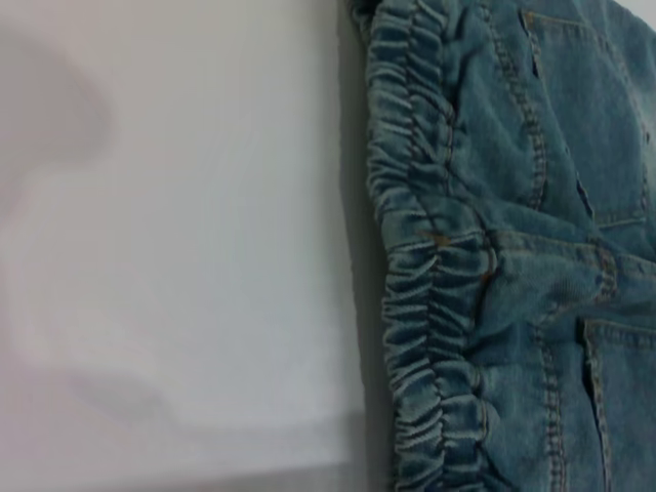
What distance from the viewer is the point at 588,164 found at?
443 mm

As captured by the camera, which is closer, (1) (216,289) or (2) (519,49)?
(1) (216,289)

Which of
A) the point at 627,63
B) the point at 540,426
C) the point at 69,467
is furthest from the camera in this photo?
the point at 627,63

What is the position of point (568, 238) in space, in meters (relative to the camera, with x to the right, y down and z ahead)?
(0.137, -0.006, 0.348)

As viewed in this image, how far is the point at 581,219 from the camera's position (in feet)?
1.277

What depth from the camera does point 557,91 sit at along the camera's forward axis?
434 mm

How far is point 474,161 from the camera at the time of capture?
34.2 cm

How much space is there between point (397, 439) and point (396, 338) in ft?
0.144

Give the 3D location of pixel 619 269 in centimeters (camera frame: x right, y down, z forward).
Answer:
(17.2, 1.1, 36.3)

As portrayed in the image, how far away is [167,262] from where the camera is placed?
239mm

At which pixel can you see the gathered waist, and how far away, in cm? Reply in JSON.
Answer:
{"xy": [431, 267], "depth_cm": 29.3}

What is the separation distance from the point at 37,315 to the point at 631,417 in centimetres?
36.4

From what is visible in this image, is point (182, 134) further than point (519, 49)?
No

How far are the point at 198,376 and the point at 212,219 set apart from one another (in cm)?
6.3

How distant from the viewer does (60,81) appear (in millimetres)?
227

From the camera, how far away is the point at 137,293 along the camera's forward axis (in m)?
0.230

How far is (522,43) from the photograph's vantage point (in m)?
0.405
